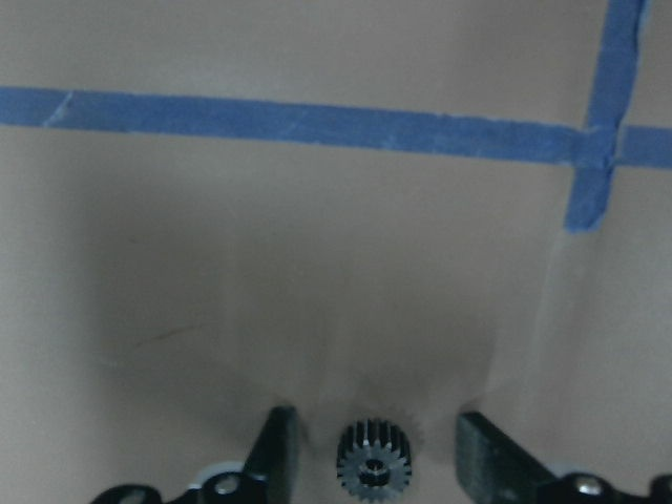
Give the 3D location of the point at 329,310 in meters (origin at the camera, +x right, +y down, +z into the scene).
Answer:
(-0.003, 0.016, 0.138)

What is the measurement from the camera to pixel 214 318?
14.1 cm

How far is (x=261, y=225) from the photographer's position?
133 millimetres

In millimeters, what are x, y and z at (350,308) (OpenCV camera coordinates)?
(3, 15, 137)

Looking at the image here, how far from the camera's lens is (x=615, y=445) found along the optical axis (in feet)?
0.47

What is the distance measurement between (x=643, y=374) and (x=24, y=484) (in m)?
0.20

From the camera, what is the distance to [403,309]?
0.14m

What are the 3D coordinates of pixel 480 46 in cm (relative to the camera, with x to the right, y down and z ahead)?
(3.4, -5.0, 11.8)

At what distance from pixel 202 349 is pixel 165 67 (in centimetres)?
7.8

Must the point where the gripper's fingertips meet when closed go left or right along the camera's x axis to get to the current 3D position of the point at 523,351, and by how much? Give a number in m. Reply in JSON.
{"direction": "right", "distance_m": 0.040}

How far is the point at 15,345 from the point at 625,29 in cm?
18.8

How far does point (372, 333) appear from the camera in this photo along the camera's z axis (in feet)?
0.46

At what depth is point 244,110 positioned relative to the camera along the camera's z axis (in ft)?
0.41

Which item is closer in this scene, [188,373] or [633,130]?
[633,130]

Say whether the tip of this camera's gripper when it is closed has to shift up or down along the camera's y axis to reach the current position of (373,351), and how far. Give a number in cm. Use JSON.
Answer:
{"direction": "up", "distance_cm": 2.9}

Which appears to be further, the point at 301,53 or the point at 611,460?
the point at 611,460

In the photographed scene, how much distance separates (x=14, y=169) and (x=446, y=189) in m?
0.12

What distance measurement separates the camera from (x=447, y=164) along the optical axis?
125 mm

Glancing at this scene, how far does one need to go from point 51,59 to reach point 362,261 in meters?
0.10

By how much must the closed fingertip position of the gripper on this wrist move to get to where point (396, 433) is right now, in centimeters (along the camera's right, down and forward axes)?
(0.4, -0.5, -1.7)

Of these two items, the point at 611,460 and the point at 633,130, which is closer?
the point at 633,130

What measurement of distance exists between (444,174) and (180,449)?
11.7cm

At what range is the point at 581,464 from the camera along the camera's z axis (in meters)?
0.15

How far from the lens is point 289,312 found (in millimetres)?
139

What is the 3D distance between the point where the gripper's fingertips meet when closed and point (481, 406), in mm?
36
